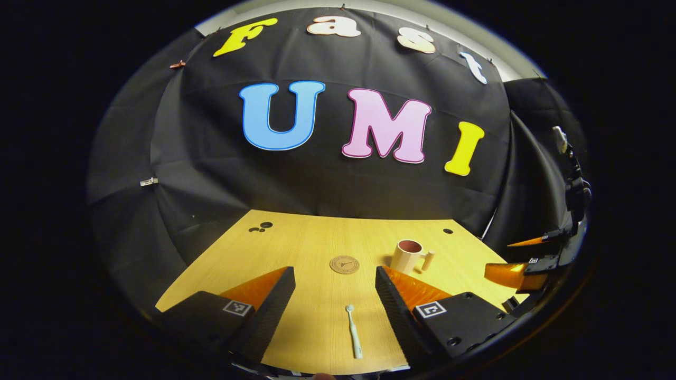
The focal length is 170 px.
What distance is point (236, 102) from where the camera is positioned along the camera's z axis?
489 mm

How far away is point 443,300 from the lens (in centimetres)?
6.7

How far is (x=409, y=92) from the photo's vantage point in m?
0.527

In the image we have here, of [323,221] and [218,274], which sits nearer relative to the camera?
[218,274]

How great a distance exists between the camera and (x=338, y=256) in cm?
50.8

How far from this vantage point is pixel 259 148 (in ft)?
1.965

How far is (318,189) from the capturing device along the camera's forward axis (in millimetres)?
719

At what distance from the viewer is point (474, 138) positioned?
591 mm

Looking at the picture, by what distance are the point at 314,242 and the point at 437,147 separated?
68.6 centimetres

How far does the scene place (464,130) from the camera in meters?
0.581

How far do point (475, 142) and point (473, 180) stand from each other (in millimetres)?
238

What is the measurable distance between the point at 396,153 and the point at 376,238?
0.396m

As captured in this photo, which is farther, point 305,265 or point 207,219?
point 207,219

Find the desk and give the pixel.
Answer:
(317, 237)

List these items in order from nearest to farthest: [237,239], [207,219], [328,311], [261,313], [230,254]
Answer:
[261,313] < [328,311] < [230,254] < [237,239] < [207,219]

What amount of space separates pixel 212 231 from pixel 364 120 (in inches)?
34.03

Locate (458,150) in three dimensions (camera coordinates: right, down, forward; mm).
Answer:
(576, -234, 634)

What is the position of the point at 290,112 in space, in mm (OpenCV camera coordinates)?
(-174, -342, 540)
